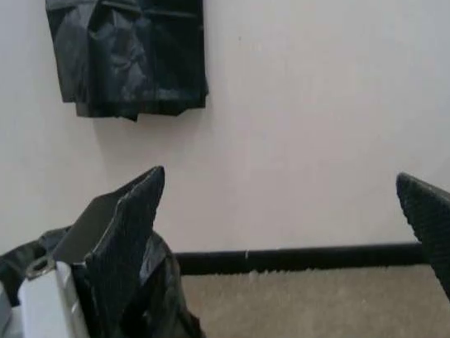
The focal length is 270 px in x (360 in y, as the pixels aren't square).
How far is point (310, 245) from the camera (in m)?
0.709
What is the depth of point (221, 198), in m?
0.663
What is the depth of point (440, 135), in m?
0.615
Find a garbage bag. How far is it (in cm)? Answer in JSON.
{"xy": [127, 28], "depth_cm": 47.0}
